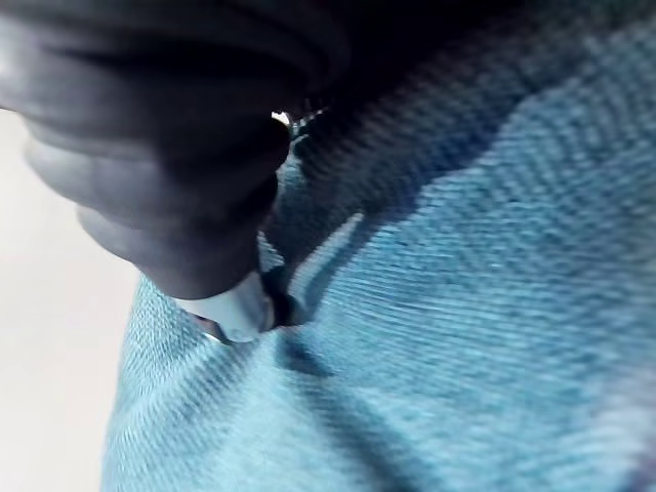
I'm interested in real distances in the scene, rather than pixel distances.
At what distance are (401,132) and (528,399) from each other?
50mm

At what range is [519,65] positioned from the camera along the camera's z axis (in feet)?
0.16

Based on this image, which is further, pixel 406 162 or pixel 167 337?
pixel 167 337

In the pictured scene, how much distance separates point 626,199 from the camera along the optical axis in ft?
0.14

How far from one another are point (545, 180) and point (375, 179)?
0.03 metres

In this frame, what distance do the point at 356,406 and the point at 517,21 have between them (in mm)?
74

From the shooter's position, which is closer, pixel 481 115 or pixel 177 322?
pixel 481 115

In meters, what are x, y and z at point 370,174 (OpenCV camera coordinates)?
(0.011, -0.017, 0.065)

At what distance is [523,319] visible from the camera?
1.92 inches

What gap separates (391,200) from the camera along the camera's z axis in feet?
0.20

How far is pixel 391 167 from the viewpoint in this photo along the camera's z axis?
0.06 metres

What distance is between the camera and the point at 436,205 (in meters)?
0.06

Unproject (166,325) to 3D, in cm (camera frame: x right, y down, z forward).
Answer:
(-5.2, 2.3, 10.5)

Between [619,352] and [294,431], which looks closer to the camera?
[619,352]

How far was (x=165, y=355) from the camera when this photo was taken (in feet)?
0.33

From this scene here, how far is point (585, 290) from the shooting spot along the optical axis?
0.147ft

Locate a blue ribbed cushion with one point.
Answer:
(461, 309)

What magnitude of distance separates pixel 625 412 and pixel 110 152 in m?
0.07
